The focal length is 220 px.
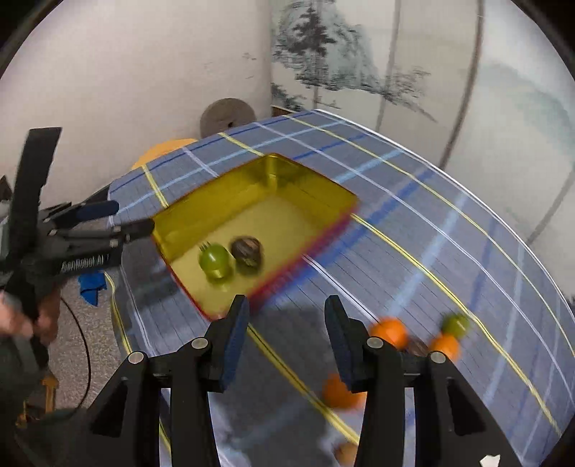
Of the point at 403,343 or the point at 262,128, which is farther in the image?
the point at 262,128

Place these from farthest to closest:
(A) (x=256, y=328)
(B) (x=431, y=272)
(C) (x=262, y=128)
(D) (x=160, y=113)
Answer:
(D) (x=160, y=113)
(C) (x=262, y=128)
(B) (x=431, y=272)
(A) (x=256, y=328)

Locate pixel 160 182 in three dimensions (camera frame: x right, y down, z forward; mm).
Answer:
(-253, -124, 383)

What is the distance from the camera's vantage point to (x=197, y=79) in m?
1.168

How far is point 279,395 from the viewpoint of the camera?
17.5 cm

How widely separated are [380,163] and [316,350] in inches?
16.21

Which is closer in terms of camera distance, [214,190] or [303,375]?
[303,375]

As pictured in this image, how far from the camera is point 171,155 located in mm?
457

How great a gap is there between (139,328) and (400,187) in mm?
486

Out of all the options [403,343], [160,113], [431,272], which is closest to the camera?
[403,343]

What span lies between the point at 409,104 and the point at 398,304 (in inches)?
38.30

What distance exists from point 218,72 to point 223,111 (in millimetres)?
334

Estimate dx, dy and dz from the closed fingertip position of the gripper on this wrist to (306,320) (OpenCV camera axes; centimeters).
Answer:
(2.1, 4.6, 9.6)

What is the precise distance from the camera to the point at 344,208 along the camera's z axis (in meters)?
0.311

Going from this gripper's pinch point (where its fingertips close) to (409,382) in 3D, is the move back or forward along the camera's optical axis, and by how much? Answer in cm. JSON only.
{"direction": "back", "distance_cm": 7.1}

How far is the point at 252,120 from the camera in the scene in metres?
1.568

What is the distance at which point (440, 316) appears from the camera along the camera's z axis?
22.0 cm

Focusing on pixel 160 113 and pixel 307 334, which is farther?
pixel 160 113

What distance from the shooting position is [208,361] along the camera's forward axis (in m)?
0.067

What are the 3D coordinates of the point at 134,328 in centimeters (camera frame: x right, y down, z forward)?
(-17.8, 10.0, 20.3)

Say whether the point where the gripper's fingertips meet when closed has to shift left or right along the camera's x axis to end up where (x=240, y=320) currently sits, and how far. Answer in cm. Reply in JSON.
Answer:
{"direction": "left", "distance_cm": 2.1}

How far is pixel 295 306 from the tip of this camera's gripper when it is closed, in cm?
11.2

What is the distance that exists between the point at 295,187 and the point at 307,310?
0.696 feet

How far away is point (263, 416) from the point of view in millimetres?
160

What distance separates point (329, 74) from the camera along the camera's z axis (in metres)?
1.041

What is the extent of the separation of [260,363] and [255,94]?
1889 mm

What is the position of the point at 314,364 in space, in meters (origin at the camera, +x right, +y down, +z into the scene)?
(0.029, 0.120, 0.195)
